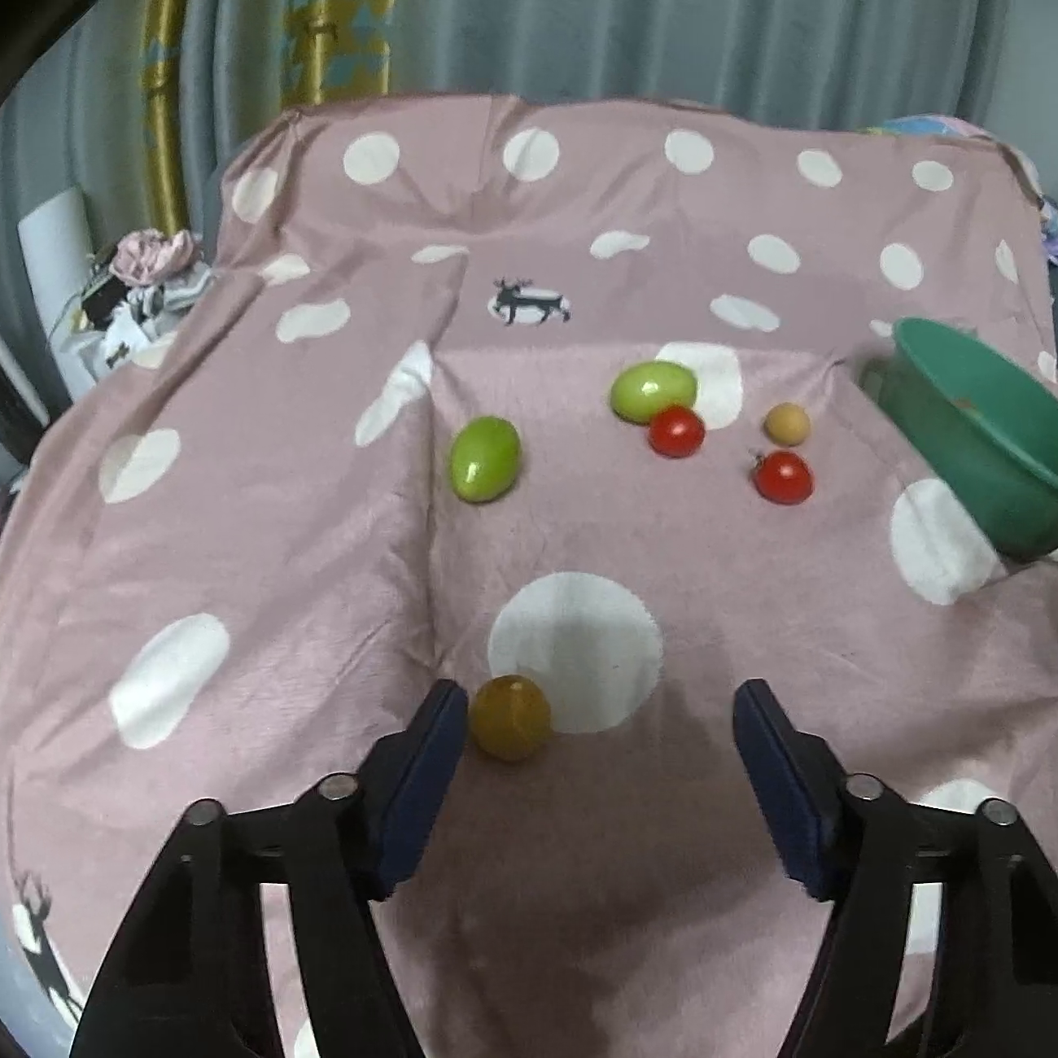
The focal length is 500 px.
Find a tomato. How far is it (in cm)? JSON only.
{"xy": [678, 431], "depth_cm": 25.8}
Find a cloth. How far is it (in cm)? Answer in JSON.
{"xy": [296, 505], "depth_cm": 21.8}
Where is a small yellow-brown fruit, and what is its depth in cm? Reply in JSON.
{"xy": [510, 716], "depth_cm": 14.8}
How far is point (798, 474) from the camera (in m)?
0.243
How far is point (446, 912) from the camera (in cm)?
10.9
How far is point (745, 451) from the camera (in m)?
0.284
